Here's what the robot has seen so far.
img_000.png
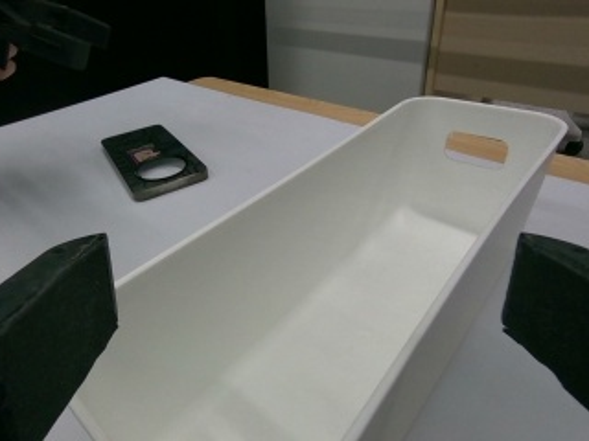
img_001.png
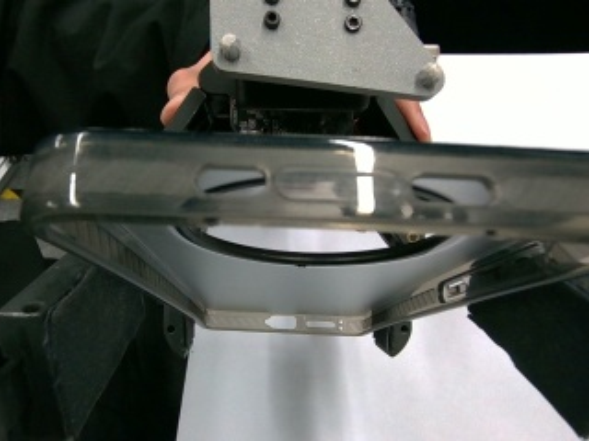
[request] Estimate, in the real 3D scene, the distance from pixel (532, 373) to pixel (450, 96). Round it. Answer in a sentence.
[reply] The distance is about 43 centimeters.
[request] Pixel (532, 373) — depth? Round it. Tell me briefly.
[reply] Roughly 8 centimeters from the viewpoint.
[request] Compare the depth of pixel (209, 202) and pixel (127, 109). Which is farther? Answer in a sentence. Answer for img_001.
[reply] Pixel (127, 109) is the farther one.
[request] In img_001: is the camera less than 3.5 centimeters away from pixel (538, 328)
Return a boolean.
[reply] false
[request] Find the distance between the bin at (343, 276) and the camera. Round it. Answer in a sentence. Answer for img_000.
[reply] I'd estimate 27 centimeters.
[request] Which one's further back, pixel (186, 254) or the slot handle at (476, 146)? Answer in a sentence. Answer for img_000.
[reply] The slot handle at (476, 146) is the farther one.
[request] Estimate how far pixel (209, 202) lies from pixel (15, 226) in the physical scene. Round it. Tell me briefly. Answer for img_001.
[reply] Around 35 centimeters.
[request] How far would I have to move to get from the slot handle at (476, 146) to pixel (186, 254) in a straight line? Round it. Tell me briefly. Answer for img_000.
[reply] ~42 centimeters
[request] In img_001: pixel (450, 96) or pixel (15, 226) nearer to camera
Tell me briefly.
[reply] Pixel (15, 226), it seems.
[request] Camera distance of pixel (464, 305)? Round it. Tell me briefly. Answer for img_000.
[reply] Estimated at 18 centimeters.
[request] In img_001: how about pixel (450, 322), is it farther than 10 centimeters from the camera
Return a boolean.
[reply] true
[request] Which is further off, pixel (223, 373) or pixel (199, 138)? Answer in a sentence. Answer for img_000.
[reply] It would be pixel (199, 138).
